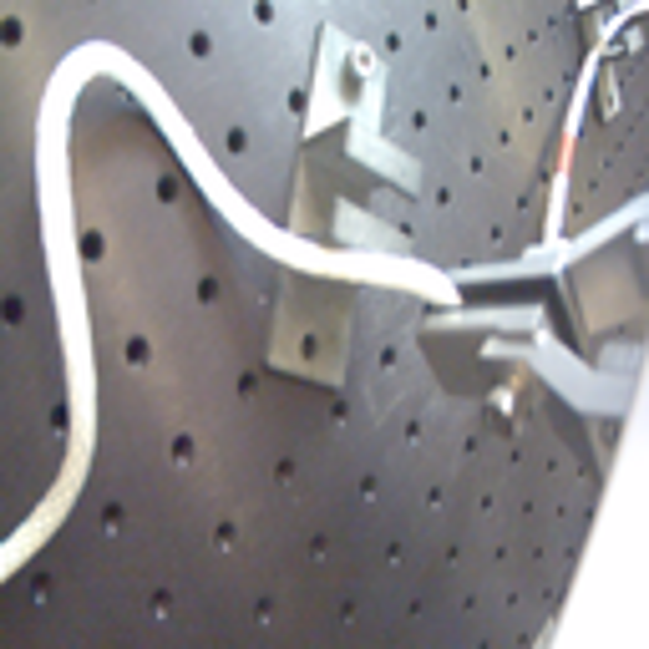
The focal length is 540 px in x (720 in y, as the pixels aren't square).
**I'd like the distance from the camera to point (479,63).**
Close to 8.4 inches.

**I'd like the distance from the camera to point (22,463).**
Close to 4.6 inches.

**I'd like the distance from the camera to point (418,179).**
Close to 6.1 inches.

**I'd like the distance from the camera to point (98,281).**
Close to 5.1 inches.

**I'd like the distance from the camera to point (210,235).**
Close to 5.8 inches.

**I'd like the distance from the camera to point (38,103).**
Close to 4.6 inches.

